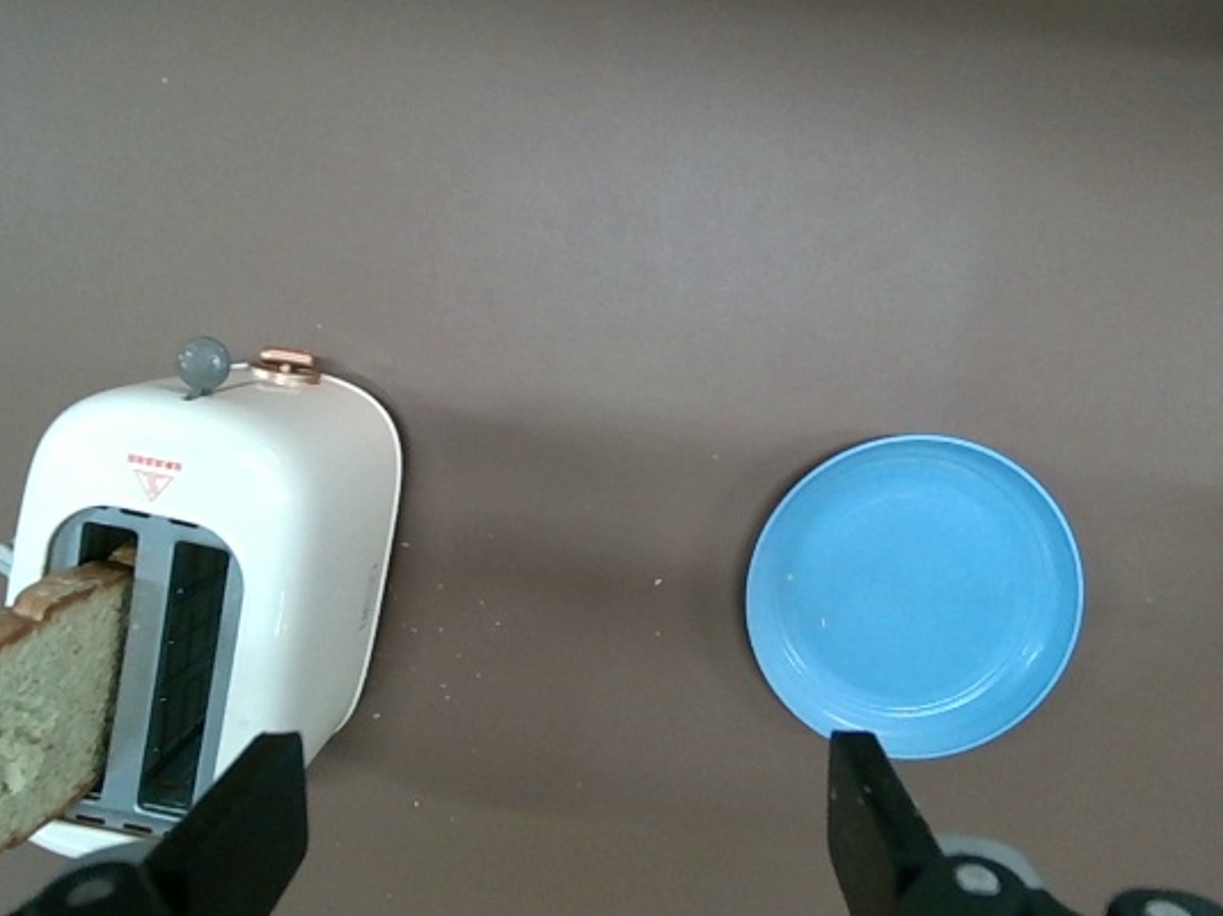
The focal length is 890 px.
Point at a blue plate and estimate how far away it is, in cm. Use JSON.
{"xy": [917, 571], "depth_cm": 53.8}
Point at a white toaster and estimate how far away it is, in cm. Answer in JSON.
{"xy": [248, 491], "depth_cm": 37.9}
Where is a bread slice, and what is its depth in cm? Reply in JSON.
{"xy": [14, 713], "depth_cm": 34.2}
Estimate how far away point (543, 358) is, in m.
0.534
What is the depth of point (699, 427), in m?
0.537
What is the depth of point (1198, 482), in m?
0.536
